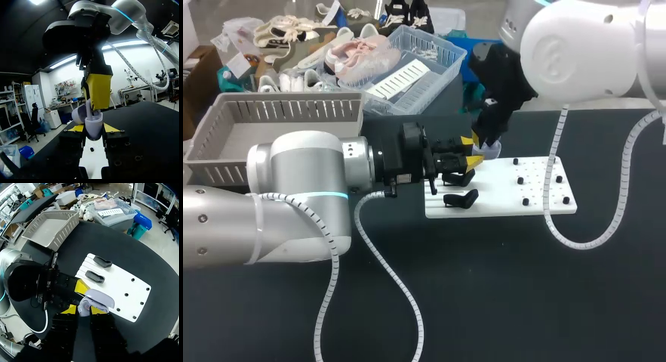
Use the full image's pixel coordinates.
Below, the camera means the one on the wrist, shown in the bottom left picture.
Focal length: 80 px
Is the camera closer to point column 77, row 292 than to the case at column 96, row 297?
no
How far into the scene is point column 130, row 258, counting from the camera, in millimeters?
It's about 293 mm away.
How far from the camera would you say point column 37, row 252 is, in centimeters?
Its depth is about 36.7 cm.
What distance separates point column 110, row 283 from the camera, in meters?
That's 0.273 m.
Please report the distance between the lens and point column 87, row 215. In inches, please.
About 24.7 in from the camera.
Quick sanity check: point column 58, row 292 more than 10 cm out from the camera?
yes
